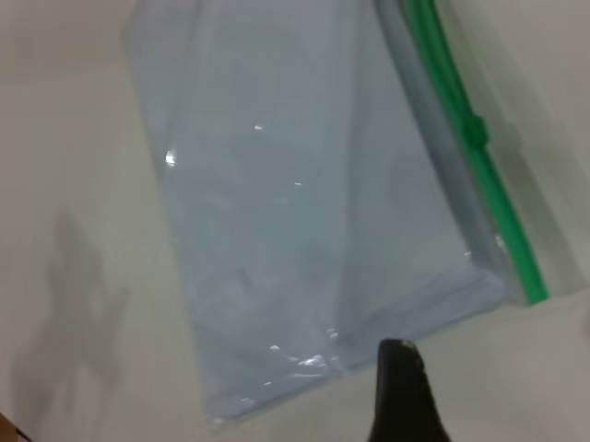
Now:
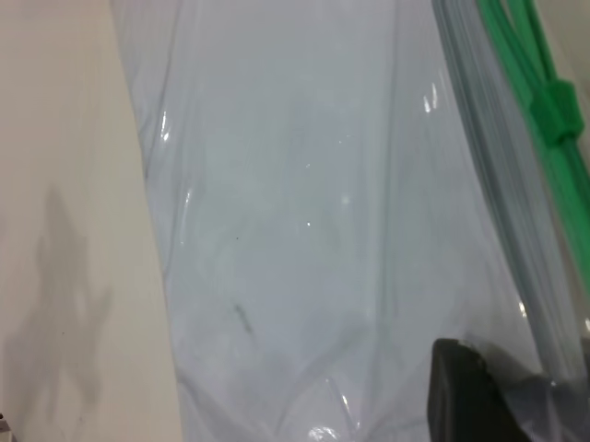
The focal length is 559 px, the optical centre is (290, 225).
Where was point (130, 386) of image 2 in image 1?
[150, 355]
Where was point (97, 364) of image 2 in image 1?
[116, 348]
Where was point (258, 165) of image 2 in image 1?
[250, 158]
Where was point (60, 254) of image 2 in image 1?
[72, 267]
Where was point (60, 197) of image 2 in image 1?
[70, 219]
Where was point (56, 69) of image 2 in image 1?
[60, 114]
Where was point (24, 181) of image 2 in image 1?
[30, 213]
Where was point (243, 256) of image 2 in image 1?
[243, 226]
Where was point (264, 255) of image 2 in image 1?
[259, 221]
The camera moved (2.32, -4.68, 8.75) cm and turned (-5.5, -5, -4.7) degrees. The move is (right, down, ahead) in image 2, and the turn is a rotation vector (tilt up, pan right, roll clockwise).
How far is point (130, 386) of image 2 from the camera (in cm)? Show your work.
Match in image 1: (150, 355)
Lens distortion: small
With the camera's turn undone = (150, 355) rotated by (5.5, 5, 4.7) degrees = (195, 288)
Parallax in y = 288 - 386 = -98 px
Pixels from centre = 288 - 225 = 63 px
Depth = (focal length * move down - pixels from centre * move ahead) / parallax = (559 * (-4.68) - 63 * 8.75) / (-98) = (-2616.12 - 551.25) / (-98) = -3167.37 / (-98) = 32.3 cm
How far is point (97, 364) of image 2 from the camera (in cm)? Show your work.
Match in image 1: (116, 348)
Lens distortion: small
With the camera's turn undone = (116, 348) rotated by (5.5, 5, 4.7) degrees = (163, 279)
Parallax in y = 279 - 364 = -85 px
Pixels from centre = 279 - 225 = 54 px
Depth = (focal length * move down - pixels from centre * move ahead) / parallax = (559 * (-4.68) - 54 * 8.75) / (-85) = (-2616.12 - 472.5) / (-85) = -3088.62 / (-85) = 36.3 cm
